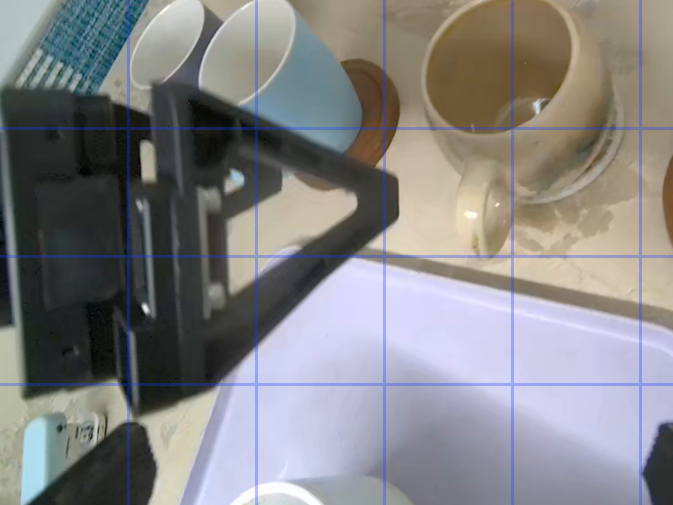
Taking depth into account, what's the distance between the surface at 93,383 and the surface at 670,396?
roughly 25cm
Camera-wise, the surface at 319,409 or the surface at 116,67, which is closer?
the surface at 319,409
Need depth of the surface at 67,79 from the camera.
roughly 72cm
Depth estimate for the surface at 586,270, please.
roughly 29cm
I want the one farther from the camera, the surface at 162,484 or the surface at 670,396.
the surface at 162,484
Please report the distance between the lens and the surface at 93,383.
roughly 13cm
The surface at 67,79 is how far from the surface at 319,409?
roughly 60cm
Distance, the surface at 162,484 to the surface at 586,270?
roughly 34cm
